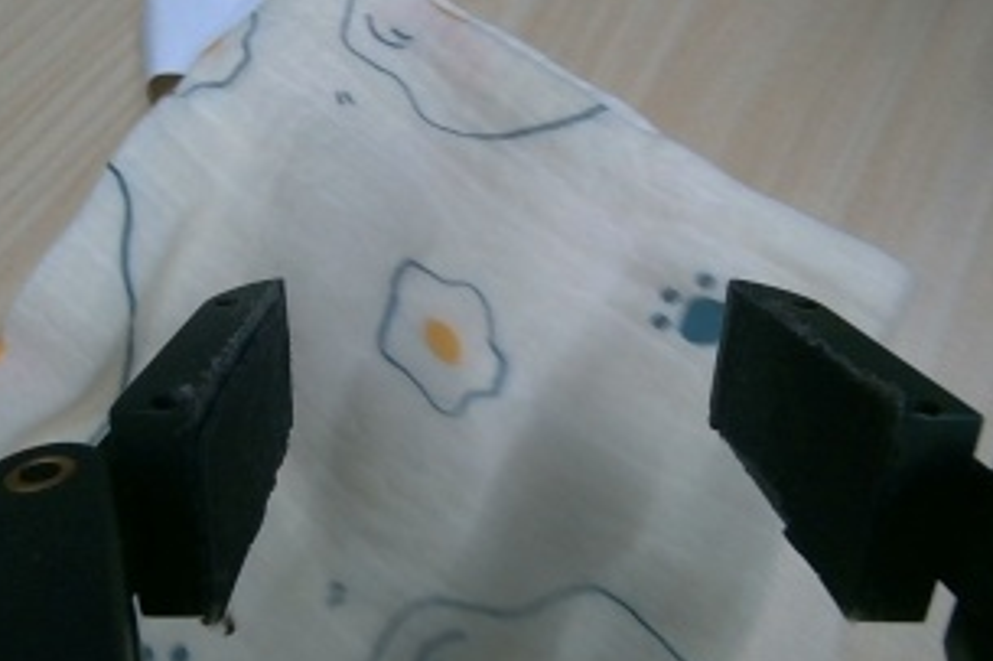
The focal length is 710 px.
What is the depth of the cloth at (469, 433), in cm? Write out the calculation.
Actual size ≈ 14.8 cm
Edge pixels: (85, 205), (756, 604)
Size in the image = sqrt((756 - 85)^2 + (604 - 205)^2) = 781 px
Depth = focal length * actual size / size in the image = 710 * 14.8 / 781 = 13.5 cm
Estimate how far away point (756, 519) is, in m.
0.133
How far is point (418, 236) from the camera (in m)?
0.146
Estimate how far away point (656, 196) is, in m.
0.142
